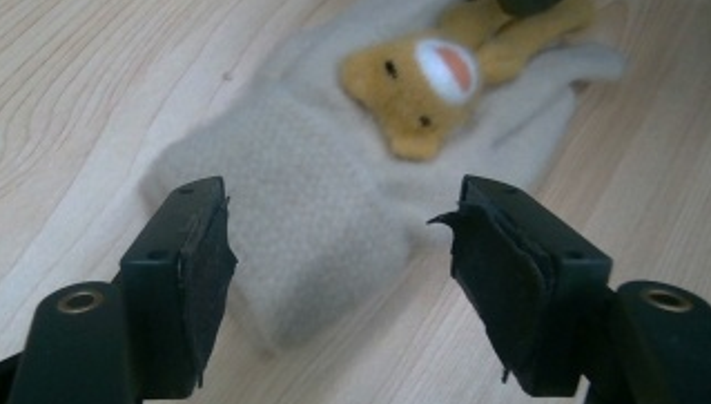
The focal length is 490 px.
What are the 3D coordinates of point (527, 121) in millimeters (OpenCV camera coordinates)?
(62, -29, 184)

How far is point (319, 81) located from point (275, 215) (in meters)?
0.046

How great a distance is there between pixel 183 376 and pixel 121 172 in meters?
0.121

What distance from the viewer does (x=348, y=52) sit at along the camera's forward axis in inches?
6.25

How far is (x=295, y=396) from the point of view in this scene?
156 mm

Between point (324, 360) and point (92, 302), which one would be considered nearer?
point (92, 302)

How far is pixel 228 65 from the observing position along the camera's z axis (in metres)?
0.199

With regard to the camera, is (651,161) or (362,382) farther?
(651,161)

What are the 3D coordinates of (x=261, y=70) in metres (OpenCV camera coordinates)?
(-0.038, -0.052, 0.192)

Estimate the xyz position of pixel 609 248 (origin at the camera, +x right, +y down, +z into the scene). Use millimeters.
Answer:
(102, 19, 205)

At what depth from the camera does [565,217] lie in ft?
0.674

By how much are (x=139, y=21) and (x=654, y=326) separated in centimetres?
20.7

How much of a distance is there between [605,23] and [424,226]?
0.555 feet

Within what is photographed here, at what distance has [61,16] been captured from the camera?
19.1cm

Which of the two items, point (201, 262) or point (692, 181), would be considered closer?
point (201, 262)

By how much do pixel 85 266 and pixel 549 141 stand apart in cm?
17.3

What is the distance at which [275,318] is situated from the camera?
13.7 cm

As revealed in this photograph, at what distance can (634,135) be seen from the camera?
0.754 feet

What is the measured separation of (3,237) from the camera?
6.07 inches

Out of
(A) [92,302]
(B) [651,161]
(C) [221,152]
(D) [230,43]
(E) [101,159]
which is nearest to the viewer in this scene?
(A) [92,302]

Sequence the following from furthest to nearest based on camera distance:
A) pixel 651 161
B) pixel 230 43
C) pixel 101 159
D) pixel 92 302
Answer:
1. pixel 651 161
2. pixel 230 43
3. pixel 101 159
4. pixel 92 302

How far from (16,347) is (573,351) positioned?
158mm

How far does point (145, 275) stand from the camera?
0.070 m
